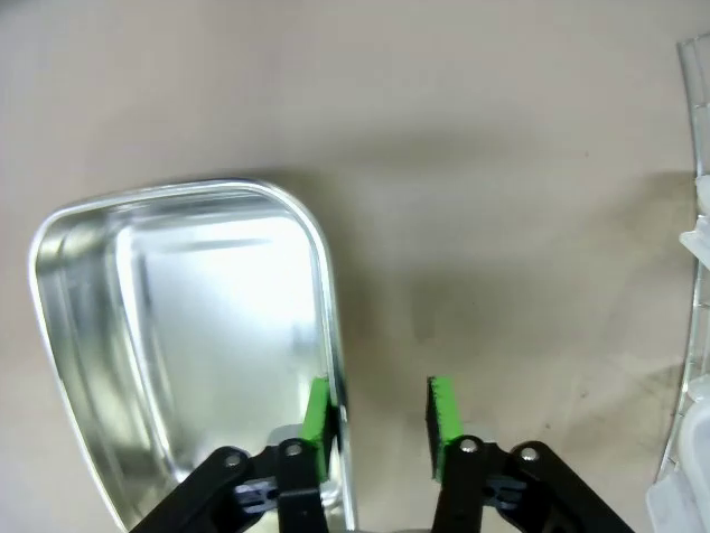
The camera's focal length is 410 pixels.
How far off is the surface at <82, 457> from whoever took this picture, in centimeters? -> 21.3cm.
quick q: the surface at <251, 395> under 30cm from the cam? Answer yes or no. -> Yes.
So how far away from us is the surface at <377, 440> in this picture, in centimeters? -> 19.5cm.
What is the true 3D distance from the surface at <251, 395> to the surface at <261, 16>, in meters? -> 0.184m.
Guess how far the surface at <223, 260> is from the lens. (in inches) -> 7.2in.
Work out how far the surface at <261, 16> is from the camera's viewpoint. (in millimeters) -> 160mm.
